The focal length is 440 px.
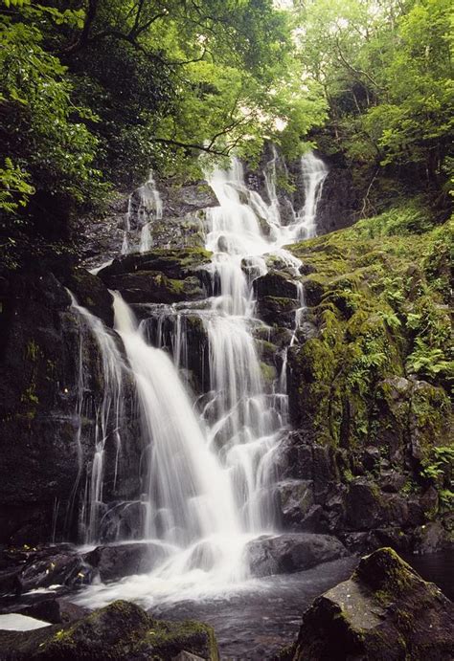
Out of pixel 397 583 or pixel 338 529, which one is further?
pixel 338 529

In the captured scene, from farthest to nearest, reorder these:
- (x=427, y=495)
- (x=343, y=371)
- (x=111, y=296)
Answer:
1. (x=111, y=296)
2. (x=343, y=371)
3. (x=427, y=495)

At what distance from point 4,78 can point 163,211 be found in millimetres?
13739

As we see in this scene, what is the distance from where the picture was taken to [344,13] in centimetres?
2180

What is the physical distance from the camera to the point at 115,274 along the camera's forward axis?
14164mm

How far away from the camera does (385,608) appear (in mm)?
3469

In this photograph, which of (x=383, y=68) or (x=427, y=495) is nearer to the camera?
(x=427, y=495)

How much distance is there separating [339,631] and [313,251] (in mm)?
14519

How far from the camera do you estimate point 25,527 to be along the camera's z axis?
7699 mm

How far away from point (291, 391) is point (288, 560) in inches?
161

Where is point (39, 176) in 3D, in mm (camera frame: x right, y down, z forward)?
(-3429, -2824, 8000)

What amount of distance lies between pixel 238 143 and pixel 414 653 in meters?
11.2

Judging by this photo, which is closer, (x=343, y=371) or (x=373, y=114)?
(x=343, y=371)

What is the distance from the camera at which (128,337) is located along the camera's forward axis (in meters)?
11.4

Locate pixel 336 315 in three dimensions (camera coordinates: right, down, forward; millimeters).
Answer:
(2889, -404, 11508)

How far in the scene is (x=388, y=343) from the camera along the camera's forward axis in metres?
10.5

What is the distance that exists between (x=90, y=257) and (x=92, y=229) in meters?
1.61

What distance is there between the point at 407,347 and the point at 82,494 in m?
8.15

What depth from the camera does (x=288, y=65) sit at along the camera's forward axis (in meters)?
11.6

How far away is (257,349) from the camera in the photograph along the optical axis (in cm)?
1164

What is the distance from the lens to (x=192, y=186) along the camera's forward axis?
21359 mm

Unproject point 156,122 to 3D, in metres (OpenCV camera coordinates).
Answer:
(-1.67, -4.94, 10.38)

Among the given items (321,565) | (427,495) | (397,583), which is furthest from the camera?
(427,495)
